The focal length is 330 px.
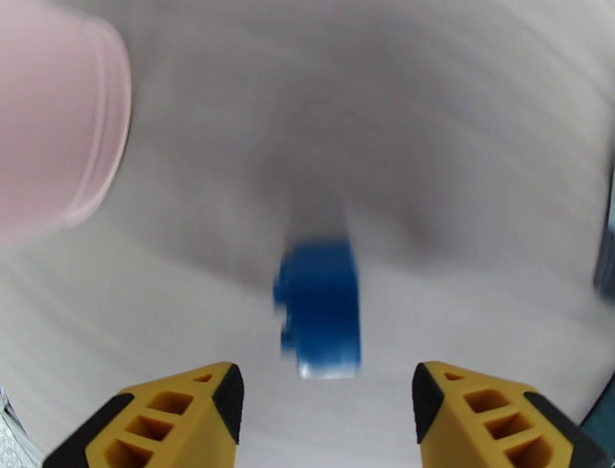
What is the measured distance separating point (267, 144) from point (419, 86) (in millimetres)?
54

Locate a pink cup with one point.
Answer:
[54, 115]

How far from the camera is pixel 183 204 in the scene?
0.349 feet

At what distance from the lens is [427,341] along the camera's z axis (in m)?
0.120

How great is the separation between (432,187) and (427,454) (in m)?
0.086

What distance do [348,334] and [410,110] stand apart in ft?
0.236

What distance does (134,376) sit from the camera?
0.129 metres

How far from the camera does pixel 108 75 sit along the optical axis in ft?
0.257

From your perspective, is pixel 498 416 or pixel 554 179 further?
pixel 554 179

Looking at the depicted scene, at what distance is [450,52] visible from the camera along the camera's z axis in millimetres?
92

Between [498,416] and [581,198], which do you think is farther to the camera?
[581,198]

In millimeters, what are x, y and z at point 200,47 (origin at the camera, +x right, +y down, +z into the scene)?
(-40, -62, 92)

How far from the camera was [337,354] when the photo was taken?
0.280 feet

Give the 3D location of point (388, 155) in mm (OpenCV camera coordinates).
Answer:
(23, -24, 101)

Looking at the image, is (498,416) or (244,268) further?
(244,268)

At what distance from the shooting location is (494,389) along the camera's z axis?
0.066 metres

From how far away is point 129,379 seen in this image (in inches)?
5.10

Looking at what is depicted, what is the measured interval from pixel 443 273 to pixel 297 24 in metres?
0.101

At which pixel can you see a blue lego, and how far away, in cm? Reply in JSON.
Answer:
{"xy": [321, 312], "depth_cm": 8.4}
